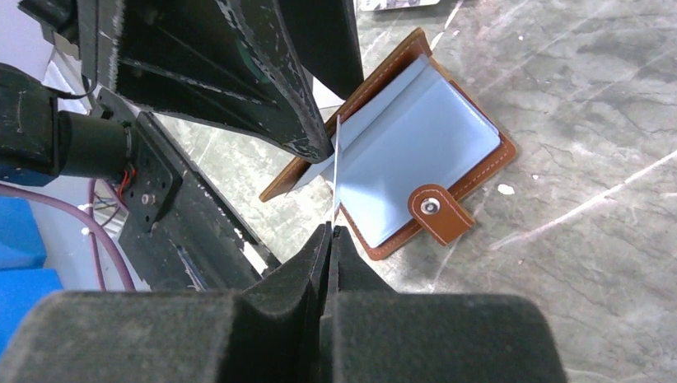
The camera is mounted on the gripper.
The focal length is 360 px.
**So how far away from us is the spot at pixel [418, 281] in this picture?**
approx. 0.209 m

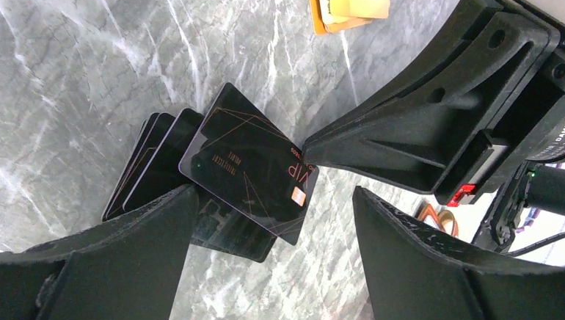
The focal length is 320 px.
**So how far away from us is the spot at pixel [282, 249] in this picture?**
approx. 0.208 m

